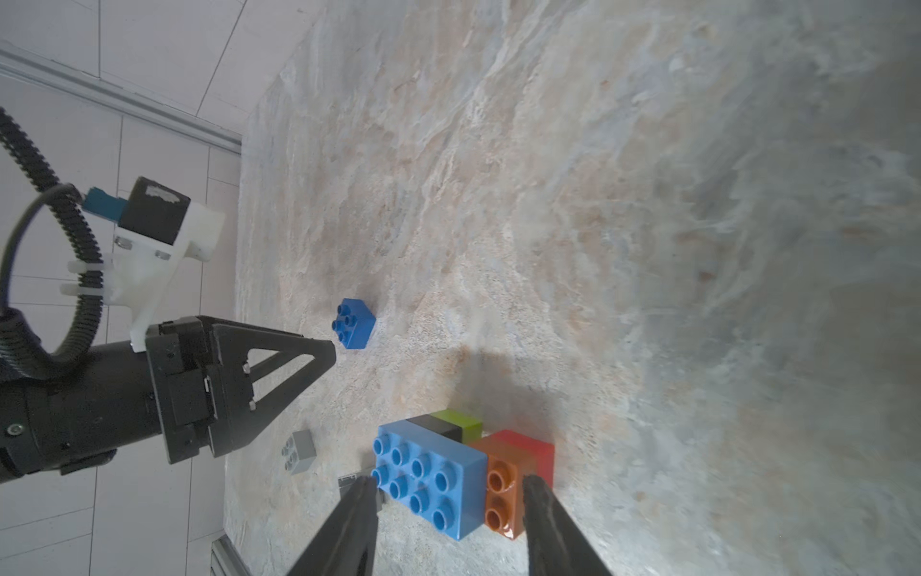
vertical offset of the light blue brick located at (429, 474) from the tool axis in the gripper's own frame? Down: 5.2 centimeters
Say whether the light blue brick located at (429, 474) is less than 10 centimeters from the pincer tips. Yes
